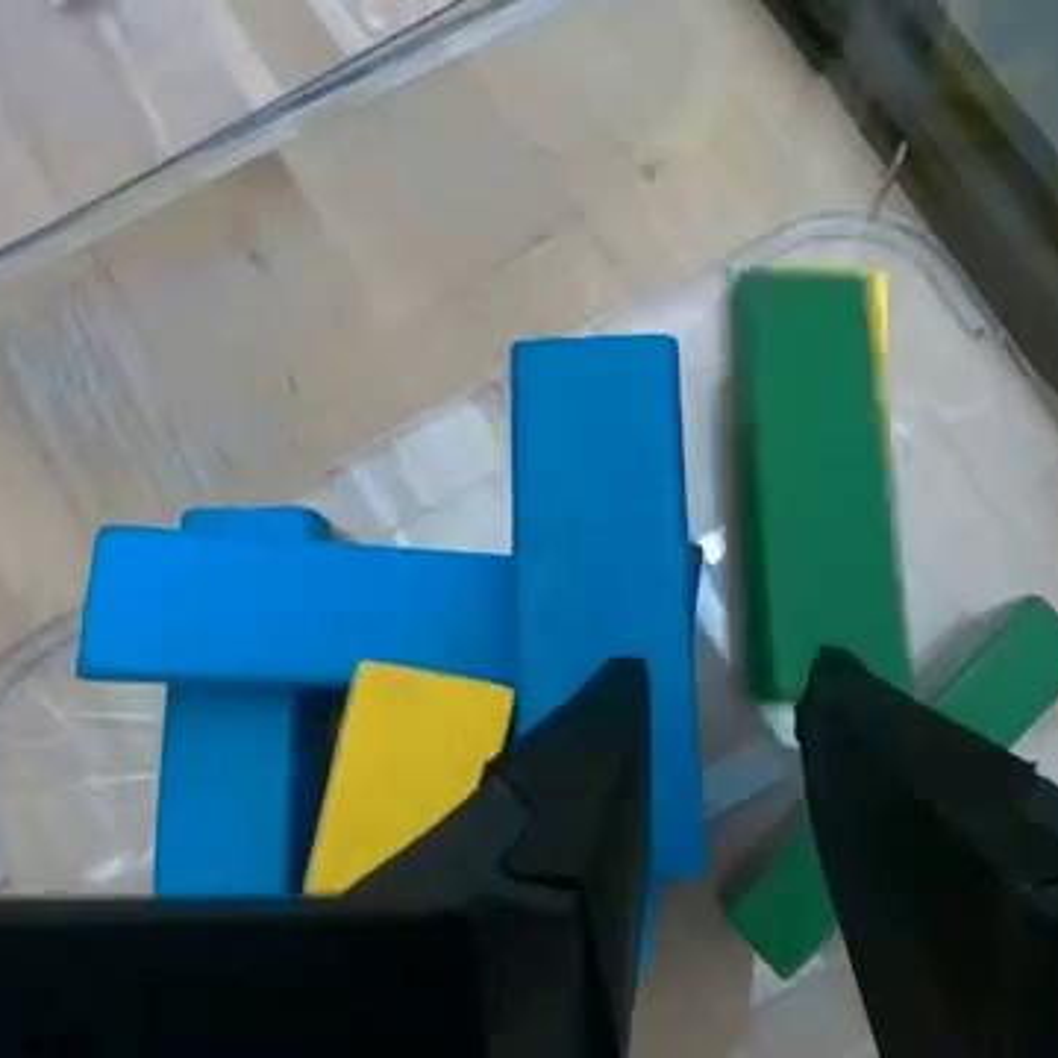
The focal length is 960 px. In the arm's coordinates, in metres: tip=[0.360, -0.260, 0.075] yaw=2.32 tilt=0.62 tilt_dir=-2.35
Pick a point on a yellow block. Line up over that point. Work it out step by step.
Yellow block: pixel (427, 718)
Going straight down, the gripper lands at: (708, 724)
Offset right in the picture ≈ -0.045 m
Offset up in the picture ≈ 0.001 m
Picture right, in the arm's axes = (cos(yaw), sin(yaw)) = (cos(2.32), sin(2.32)) = (-0.681, 0.732)
Picture up, in the arm's axes = (-sin(yaw), cos(yaw)) = (-0.732, -0.681)
Move = offset right · picture right + offset up · picture up = -0.045 · (-0.681, 0.732) + 0.001 · (-0.732, -0.681) = (0.030, -0.034) m
New position = tip + move = (0.360, -0.260) + (0.030, -0.034) = (0.390, -0.294) m
Length of the move = √(0.030² + (-0.034)²) = 0.045 m
Lined up to begin with (within 0.02 m)? 0.045 ≥ 0.02, so no
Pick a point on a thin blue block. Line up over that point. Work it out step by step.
Thin blue block: pixel (603, 533)
Going straight down, the gripper lands at: (708, 724)
Offset right in the picture ≈ -0.017 m
Offset up in the picture ≈ 0.032 m
Picture right, in the arm's axes = (cos(yaw), sin(yaw)) = (cos(2.32), sin(2.32)) = (-0.681, 0.732)
Picture up, in the arm's axes = (-sin(yaw), cos(yaw)) = (-0.732, -0.681)
Move = offset right · picture right + offset up · picture up = -0.017 · (-0.681, 0.732) + 0.032 · (-0.732, -0.681) = (-0.012, -0.034) m
New position = tip + move = (0.360, -0.260) + (-0.012, -0.034) = (0.348, -0.294) m
Length of the move = √((-0.012)² + (-0.034)²) = 0.036 m
Lined up to begin with (within 0.02 m)? 0.036 ≥ 0.02, so no
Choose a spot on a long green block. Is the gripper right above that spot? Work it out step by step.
Long green block: pixel (1021, 659)
Going straight down, the gripper lands at: (708, 724)
Offset right in the picture ≈ 0.054 m
Offset up in the picture ≈ 0.011 m
Picture right, in the arm's axes = (cos(yaw), sin(yaw)) = (cos(2.32), sin(2.32)) = (-0.681, 0.732)
Picture up, in the arm's axes = (-sin(yaw), cos(yaw)) = (-0.732, -0.681)
Move = offset right · picture right + offset up · picture up = 0.054 · (-0.681, 0.732) + 0.011 · (-0.732, -0.681) = (-0.045, 0.032) m
New position = tip + move = (0.360, -0.260) + (-0.045, 0.032) = (0.315, -0.228) m
Length of the move = √((-0.045)² + 0.032²) = 0.055 m
Lined up (within 0.02 m)? 0.055 ≥ 0.02, so no
